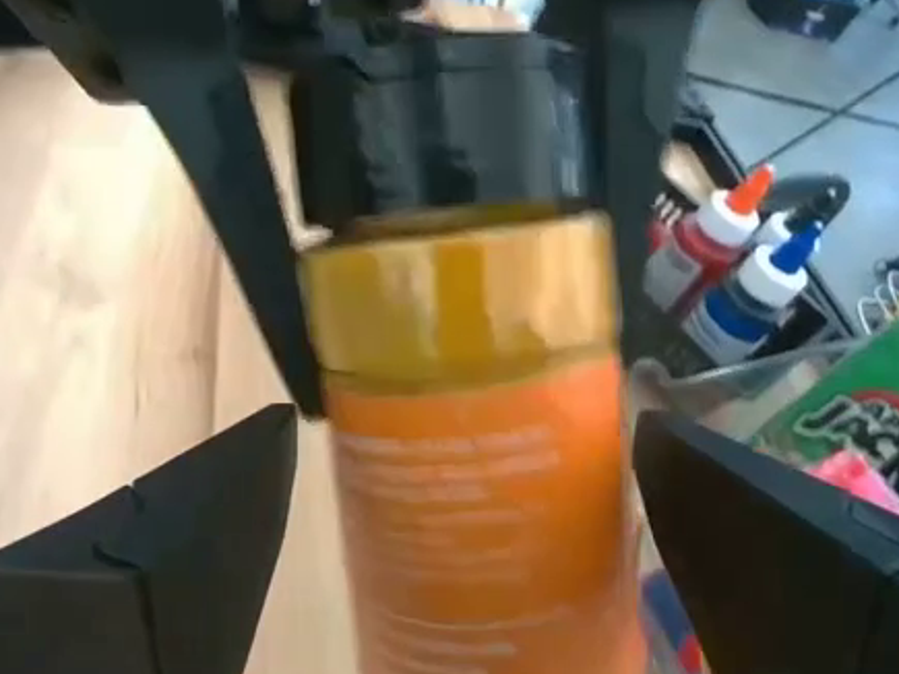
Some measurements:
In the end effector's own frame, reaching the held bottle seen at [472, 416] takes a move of zero centimetres to the left, one centimetre up and two centimetres back.
